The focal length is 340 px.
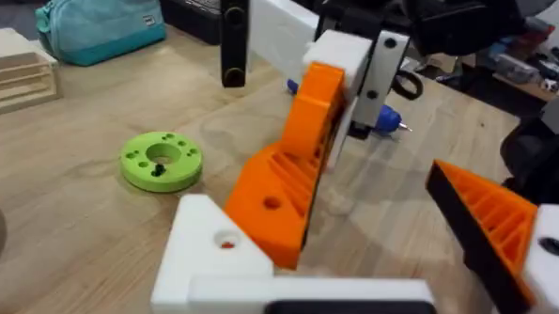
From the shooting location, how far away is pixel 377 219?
0.417m

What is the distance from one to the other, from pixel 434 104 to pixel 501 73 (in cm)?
111.1

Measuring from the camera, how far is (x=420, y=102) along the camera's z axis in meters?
0.749

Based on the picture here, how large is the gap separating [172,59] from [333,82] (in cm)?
50.0

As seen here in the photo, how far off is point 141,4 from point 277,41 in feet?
1.398

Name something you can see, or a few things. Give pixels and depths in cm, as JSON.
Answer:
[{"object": "blue screwdriver", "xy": [386, 118], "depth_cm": 56.0}]

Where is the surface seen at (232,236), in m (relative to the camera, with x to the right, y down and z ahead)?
(-0.016, 0.027, 0.118)

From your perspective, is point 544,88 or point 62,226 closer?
point 62,226

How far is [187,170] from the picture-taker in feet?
1.218

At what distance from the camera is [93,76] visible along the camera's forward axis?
0.506m

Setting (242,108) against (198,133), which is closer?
(198,133)

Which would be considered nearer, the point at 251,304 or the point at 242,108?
the point at 251,304

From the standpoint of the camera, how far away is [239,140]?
0.471m

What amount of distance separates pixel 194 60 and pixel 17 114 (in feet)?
1.002

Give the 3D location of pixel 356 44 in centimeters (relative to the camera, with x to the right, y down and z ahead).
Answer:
(4.9, -7.2, 22.0)

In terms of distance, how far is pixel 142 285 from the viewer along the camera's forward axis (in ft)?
0.922

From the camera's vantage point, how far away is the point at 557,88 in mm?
1594

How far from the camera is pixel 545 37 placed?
5.414ft
